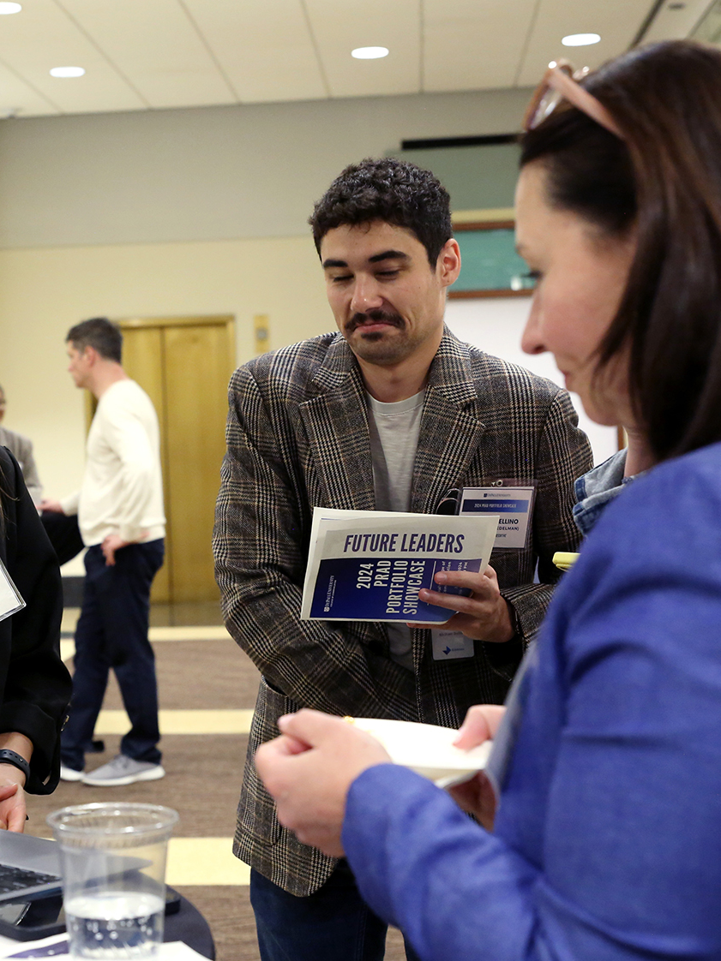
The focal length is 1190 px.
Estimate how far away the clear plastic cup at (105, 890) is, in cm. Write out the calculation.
Endpoints: (113, 802), (113, 959)
Physical size ≈ 12.6 cm
Size in pixels = 959 − 802 = 157 px
Depth = focal length × physical size ÷ size in pixels = 1190 × 12.6 ÷ 157 = 95.5 cm
